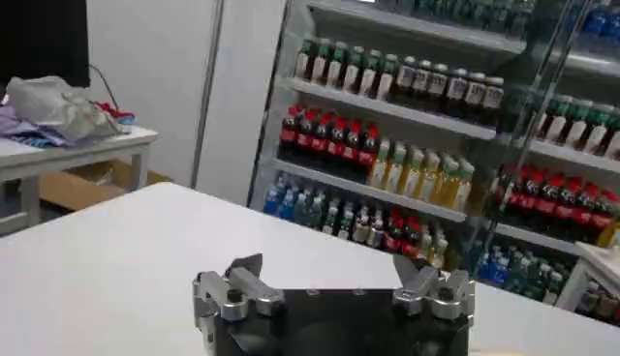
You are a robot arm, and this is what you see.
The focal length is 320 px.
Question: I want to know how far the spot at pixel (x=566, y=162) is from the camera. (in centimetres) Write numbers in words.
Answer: one hundred forty-nine centimetres

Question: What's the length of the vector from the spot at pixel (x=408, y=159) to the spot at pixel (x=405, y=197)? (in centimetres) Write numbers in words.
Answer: seventeen centimetres

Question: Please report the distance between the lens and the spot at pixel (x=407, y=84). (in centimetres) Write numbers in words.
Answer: one hundred thirty-two centimetres

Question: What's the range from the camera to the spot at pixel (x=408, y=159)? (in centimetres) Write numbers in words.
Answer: one hundred thirty-nine centimetres

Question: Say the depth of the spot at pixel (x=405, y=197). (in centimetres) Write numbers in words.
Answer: one hundred thirty-six centimetres

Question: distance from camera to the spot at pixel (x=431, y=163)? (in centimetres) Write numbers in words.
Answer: one hundred thirty-five centimetres

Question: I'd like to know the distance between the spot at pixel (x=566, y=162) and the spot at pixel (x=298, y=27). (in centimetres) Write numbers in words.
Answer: one hundred thirty-eight centimetres

